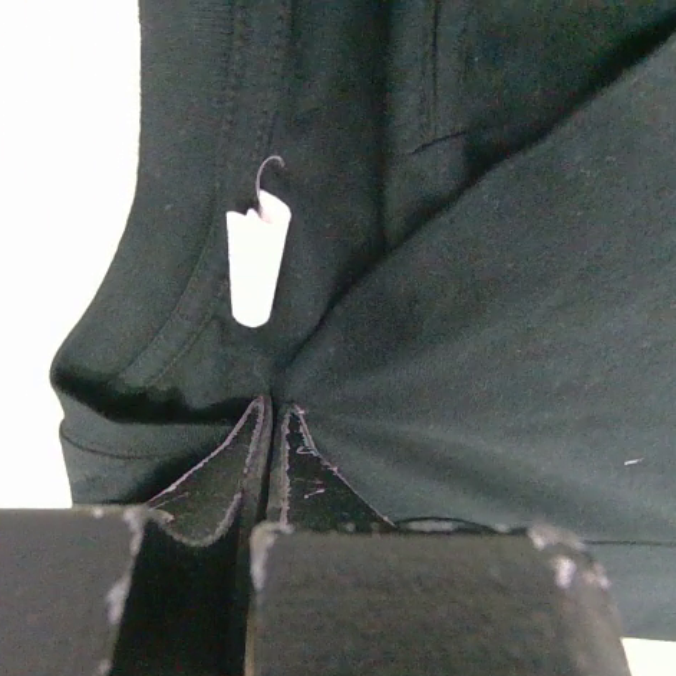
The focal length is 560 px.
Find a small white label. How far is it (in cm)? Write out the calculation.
Position in the image: (256, 236)
Endpoints: (228, 253), (280, 263)
Apparent size = sqrt((280 - 228)^2 + (263 - 253)^2) = 53 px
True size: about 1.2 cm
Distance = focal length * true size / apparent size = 560 * 1.2 / 53 = 12.7 cm
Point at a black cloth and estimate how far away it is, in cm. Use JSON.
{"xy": [511, 336], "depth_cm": 13.1}
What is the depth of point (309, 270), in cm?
12.7
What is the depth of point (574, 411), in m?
0.148
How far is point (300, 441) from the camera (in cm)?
11.3
